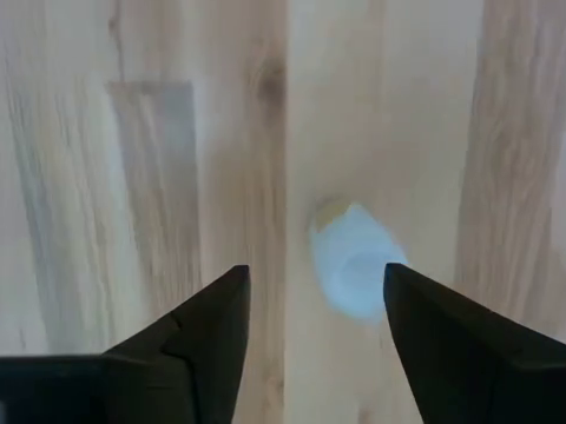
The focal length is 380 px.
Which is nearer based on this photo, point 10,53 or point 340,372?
point 10,53

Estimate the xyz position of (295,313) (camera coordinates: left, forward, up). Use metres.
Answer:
(-0.007, 0.207, -0.055)

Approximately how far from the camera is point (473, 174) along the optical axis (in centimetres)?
19.1

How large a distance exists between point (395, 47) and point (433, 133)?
4.4 centimetres

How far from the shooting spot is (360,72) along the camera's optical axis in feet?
0.587

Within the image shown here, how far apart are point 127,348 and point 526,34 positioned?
8.18 inches

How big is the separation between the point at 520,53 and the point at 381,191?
90 mm

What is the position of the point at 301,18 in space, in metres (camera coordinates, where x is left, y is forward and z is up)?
(-0.008, 0.173, 0.088)

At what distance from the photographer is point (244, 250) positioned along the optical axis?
0.649 ft

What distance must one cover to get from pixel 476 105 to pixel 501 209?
0.179ft

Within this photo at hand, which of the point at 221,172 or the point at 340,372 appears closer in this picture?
the point at 221,172

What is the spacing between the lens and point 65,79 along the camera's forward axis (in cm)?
17.7

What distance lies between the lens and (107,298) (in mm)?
203

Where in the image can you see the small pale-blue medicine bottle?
(355, 259)

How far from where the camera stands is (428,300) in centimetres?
8.0

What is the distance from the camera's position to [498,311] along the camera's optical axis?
0.685 ft

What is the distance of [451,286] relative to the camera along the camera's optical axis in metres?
0.205
